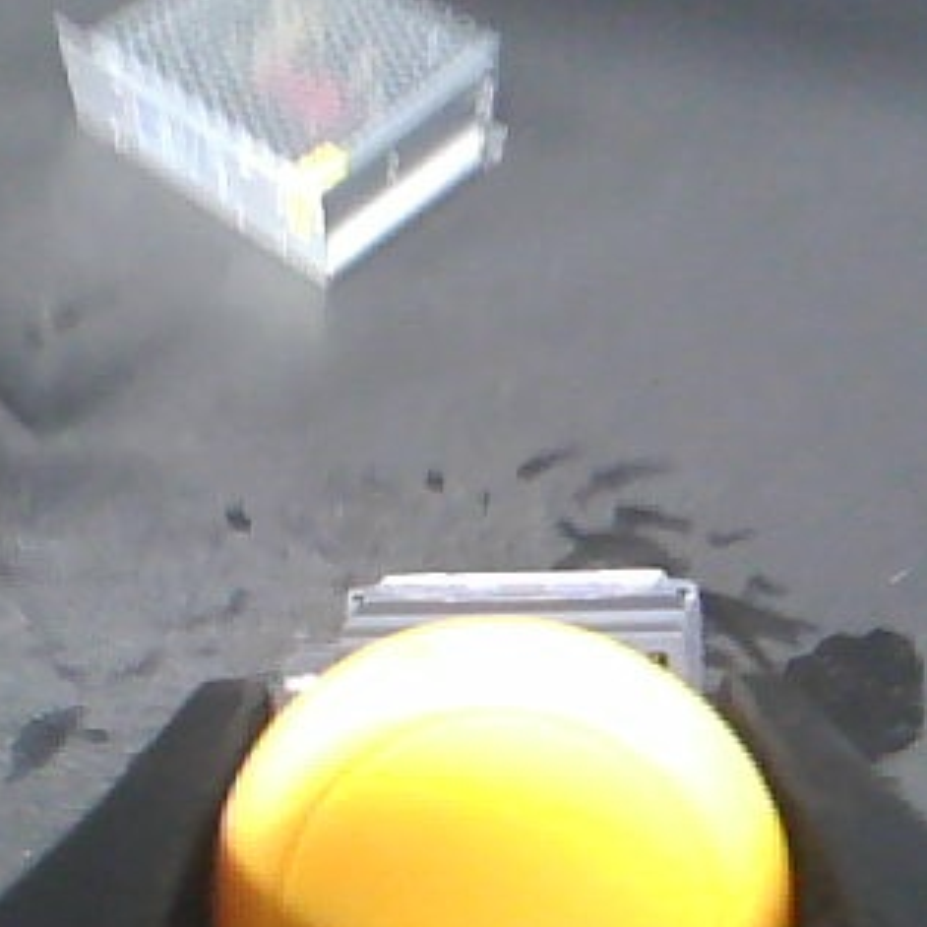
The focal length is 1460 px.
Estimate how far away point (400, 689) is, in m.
0.093
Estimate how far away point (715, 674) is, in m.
0.408
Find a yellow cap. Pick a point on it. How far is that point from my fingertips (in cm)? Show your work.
Where the fingertips would meet: at (492, 787), depth ≈ 12.0 cm
Yellow cap: at (509, 898), depth ≈ 8.9 cm
Forward = object depth - fingertip depth = 8.9 - 12.0 = -3.1 cm
Right of the fingertips ≈ 0.1 cm
Down from the fingertips ≈ -0.1 cm
Straight-line distance = √(forward² + right² + down²) = √((-3.1)² + 0.1² + (-0.1)²) = 3.1 cm
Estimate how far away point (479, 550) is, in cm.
43.2
